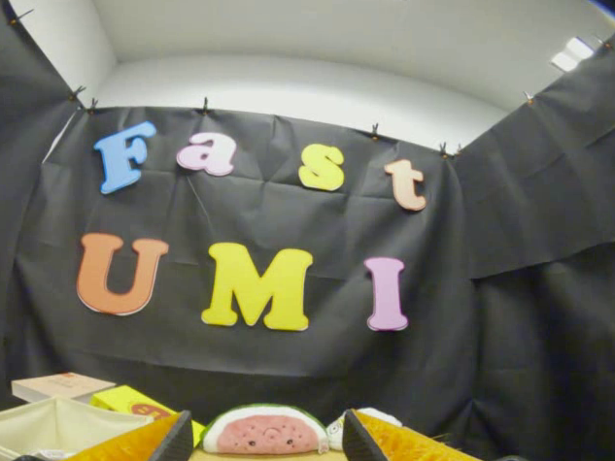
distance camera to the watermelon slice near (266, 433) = 22 inches
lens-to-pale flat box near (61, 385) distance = 19 inches
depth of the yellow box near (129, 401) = 22 inches
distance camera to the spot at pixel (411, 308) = 44 inches
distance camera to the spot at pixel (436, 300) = 45 inches
